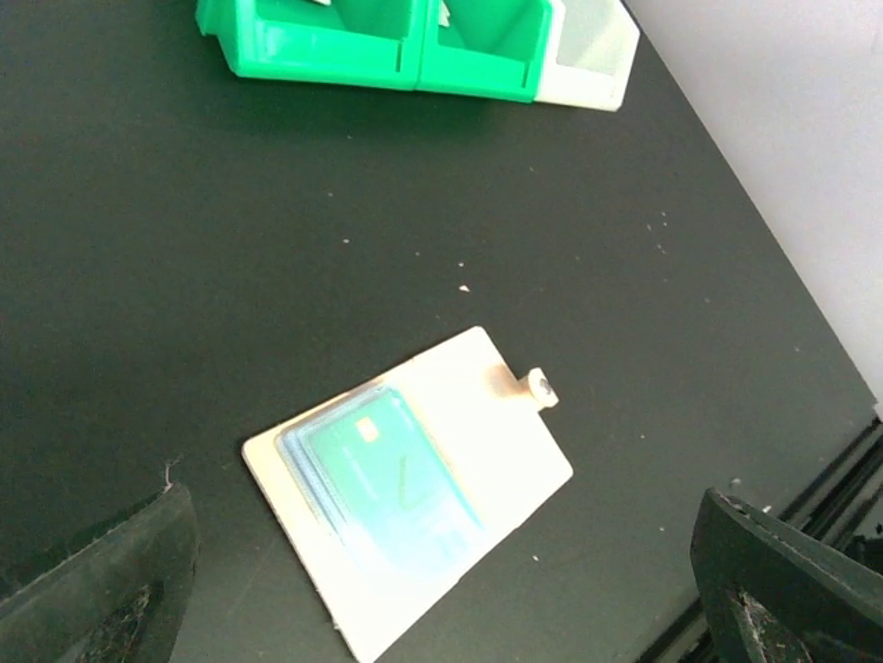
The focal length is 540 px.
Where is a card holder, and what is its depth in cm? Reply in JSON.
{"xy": [511, 442], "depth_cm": 30.1}
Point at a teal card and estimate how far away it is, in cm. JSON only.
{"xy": [393, 484], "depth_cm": 25.1}
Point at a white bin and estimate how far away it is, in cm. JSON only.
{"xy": [591, 55], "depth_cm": 50.4}
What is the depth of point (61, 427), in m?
0.202
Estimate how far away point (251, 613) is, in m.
0.208
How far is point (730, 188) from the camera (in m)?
0.628
